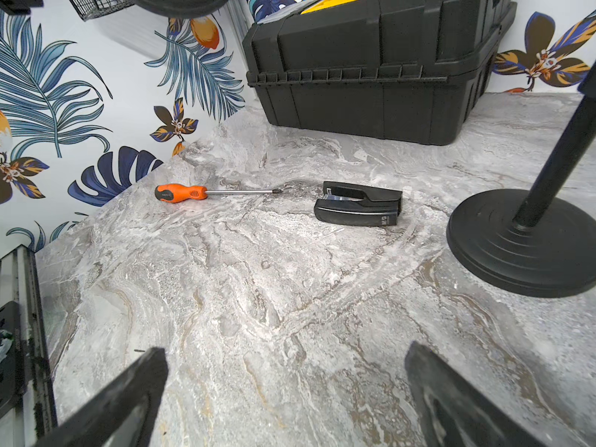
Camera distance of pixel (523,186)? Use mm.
298 mm or so.
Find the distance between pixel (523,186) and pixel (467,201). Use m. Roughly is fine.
Straight line: 0.07 m.
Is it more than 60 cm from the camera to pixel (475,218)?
No.
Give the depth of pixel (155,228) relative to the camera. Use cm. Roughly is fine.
Estimated at 44 cm.
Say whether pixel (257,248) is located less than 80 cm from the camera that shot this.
Yes.
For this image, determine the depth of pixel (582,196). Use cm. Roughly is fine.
Roughly 28 cm.
